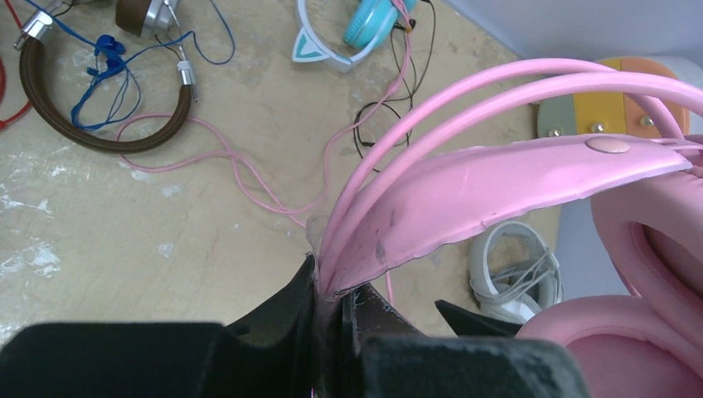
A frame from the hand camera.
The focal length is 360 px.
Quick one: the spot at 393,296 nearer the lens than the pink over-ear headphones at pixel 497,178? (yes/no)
No.

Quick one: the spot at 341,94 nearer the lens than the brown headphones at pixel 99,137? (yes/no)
No.

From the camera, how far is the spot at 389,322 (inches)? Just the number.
3.2

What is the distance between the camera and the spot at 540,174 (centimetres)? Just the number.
9.3

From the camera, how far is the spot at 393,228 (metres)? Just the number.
0.100

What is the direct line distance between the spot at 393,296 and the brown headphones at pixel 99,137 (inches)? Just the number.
17.8

